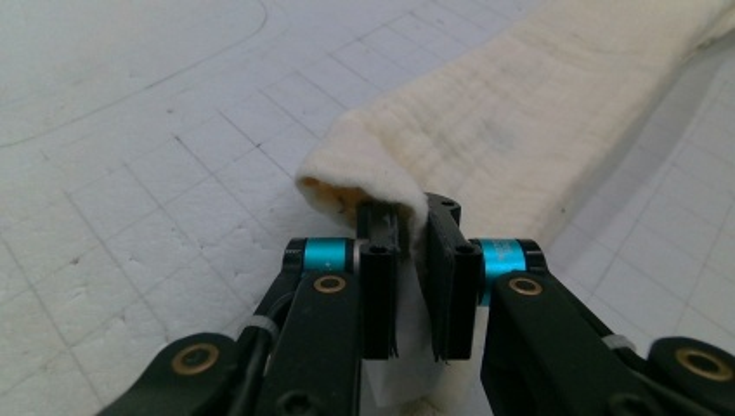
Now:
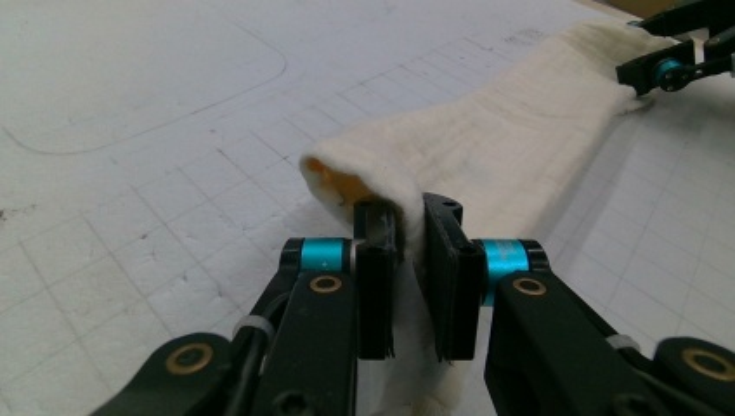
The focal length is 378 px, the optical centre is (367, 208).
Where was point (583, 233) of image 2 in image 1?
[636, 239]
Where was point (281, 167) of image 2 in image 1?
[253, 158]
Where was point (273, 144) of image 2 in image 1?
[244, 127]
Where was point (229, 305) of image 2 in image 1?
hidden
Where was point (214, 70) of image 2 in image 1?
[176, 27]
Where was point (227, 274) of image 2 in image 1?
[177, 312]
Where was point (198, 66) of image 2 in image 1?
[157, 23]
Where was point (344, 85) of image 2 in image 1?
[336, 42]
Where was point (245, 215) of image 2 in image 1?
[204, 227]
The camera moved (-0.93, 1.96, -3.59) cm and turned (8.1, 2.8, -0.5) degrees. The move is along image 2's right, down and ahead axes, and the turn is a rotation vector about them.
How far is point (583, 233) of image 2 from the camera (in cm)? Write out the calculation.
Match in image 1: (636, 239)
Lens distortion: small
Without the rotation = (636, 239) rotated by (-8.1, -2.8, 0.5) degrees = (614, 294)
Disparity in y = 294 − 233 = 61 px
Pixels from centre = 294 − 208 = 86 px
Depth = (focal length × move down − pixels from centre × move ahead) ÷ disparity = (378 × 1.96 − 86 × (-3.59)) ÷ 61 = (740.88 − (-308.74)) ÷ 61 = 1049.62 ÷ 61 = 17.2 cm
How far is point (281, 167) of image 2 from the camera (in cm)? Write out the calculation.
Match in image 1: (253, 158)
Lens distortion: small
Without the rotation = (253, 158) rotated by (-8.1, -2.8, 0.5) degrees = (234, 210)
Disparity in x = 234 − 281 = -47 px
Pixels from centre = 234 − 367 = -133 px
Depth = (focal length × move right − pixels from centre × move ahead) ÷ disparity = (378 × (-0.93) − (-133) × (-3.59)) ÷ (-47) = (-351.54 − 477.47) ÷ (-47) = -829.01 ÷ (-47) = 17.6 cm
